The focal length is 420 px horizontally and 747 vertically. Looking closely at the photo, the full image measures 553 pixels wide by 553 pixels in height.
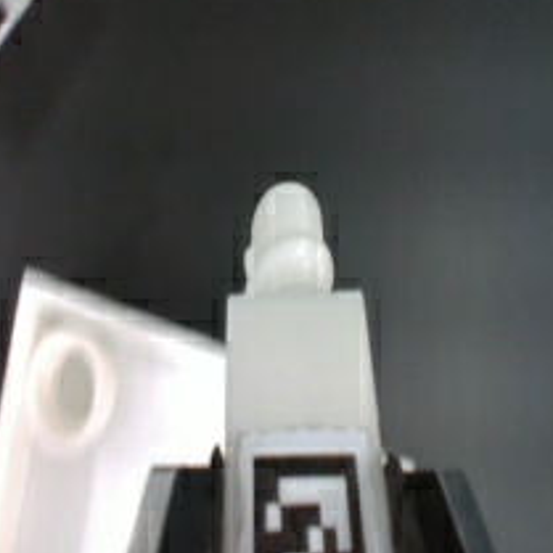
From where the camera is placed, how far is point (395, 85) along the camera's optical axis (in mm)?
255

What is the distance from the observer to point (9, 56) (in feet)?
0.73

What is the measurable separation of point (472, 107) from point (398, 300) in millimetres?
85

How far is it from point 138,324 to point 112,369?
19mm

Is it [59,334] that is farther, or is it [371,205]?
[371,205]

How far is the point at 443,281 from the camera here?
0.25 metres

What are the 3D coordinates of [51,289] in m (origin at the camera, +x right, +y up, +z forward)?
(-0.117, -0.004, 0.220)

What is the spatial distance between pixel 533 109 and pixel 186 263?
22.4 cm

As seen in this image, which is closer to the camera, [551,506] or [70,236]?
[70,236]

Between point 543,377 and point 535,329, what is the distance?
0.056 ft

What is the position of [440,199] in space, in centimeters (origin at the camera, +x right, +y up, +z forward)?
(10.0, 2.6, 25.5)

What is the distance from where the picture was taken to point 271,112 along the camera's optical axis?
0.24m

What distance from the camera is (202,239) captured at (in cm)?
23.3

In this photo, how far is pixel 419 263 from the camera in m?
0.25

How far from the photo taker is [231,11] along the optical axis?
243 mm

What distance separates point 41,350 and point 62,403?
19mm

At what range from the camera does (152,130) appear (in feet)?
0.76

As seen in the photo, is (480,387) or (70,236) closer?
(70,236)

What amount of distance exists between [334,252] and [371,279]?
0.94 inches

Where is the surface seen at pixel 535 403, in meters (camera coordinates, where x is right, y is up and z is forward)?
(0.159, -0.044, 0.257)

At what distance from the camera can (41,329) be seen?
21.8cm
